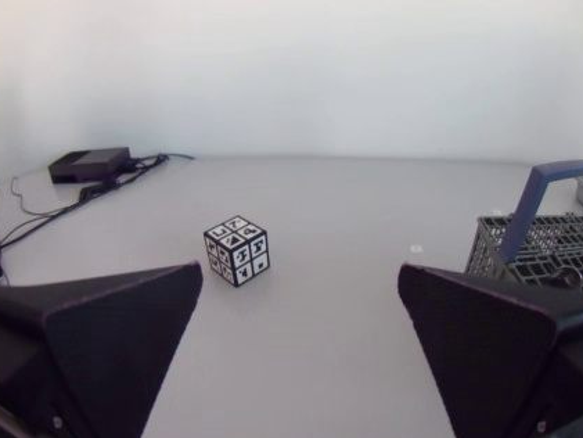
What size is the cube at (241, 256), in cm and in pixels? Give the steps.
Physical size ≈ 8.4 cm
Edge pixels: (224, 221), (253, 278)
Size in the image = √((253 − 224)² + (278 − 221)²) = 64 px
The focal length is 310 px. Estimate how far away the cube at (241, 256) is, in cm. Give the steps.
Distance from the camera = focal length × physical size / size in the image = 310 × 8.4 / 64 = 40.7 cm
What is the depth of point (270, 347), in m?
0.31
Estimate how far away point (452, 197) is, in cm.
59.7
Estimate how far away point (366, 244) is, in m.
0.47
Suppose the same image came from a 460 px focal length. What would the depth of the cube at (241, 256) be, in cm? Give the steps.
Distance from the camera = focal length × physical size / size in the image = 460 × 8.4 / 64 = 60.4 cm
